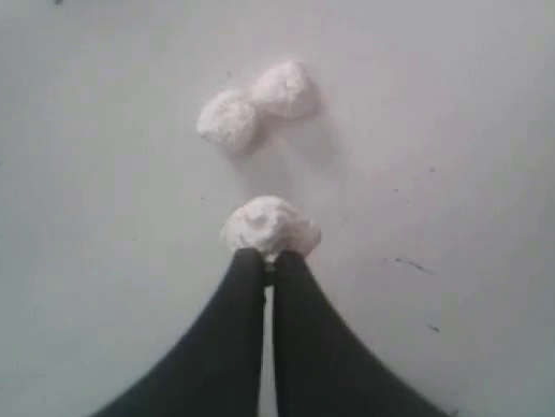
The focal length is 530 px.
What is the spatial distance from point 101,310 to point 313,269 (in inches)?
3.13

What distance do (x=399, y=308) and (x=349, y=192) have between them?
0.154 feet

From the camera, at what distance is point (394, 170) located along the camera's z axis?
187 millimetres

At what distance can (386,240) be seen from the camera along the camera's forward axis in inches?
7.59

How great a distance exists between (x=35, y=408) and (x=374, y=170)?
0.154 m

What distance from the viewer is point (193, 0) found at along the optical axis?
0.568 ft

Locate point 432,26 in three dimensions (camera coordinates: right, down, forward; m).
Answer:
(0.052, -0.061, 0.176)

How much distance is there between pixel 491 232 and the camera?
192mm

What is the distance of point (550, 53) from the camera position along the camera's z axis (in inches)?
6.99

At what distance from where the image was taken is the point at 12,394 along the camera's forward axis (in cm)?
20.5

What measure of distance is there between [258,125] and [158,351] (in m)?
0.092

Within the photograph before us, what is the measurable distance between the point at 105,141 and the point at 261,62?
61 millimetres

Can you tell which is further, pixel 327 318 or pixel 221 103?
pixel 221 103

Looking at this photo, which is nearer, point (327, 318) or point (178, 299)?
point (327, 318)

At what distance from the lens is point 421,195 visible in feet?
0.620

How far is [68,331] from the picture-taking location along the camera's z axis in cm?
20.0

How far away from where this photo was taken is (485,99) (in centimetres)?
18.1

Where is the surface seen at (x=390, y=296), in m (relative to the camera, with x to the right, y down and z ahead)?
(0.041, 0.032, 0.197)

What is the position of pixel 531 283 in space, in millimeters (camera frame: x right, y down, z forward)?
(91, 26, 197)

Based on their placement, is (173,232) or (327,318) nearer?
(327,318)

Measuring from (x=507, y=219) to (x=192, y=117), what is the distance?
11.7 cm
